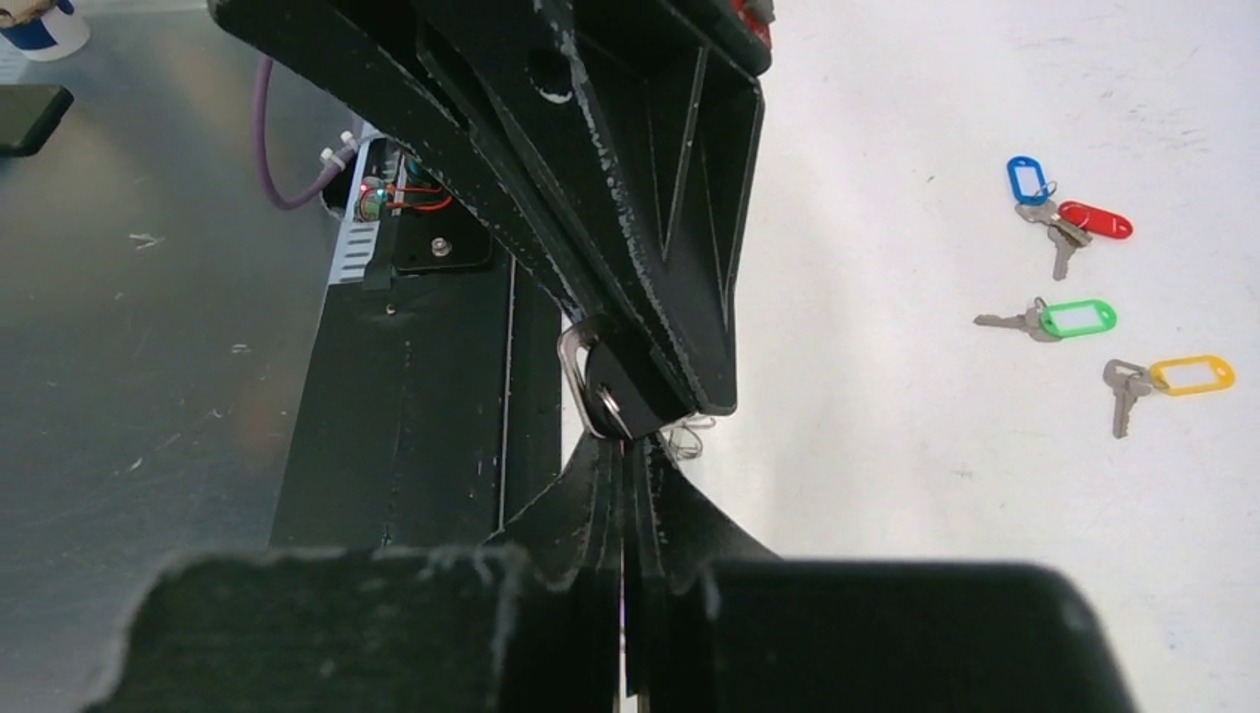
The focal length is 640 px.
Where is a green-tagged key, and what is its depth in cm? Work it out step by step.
Position in the image: (1082, 318)
Edge pixels: (1040, 323), (1114, 314)
Apparent size = √((1114 − 1040)² + (323 − 314)²) = 75 px
Real size ≈ 4.9 cm
Depth = focal length × real size / apparent size = 640 × 4.9 / 75 = 41.8 cm
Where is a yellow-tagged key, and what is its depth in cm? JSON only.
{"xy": [1196, 375], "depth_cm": 38.7}
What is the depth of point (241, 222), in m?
0.492
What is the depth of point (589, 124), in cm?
11.6
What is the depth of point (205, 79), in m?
0.583
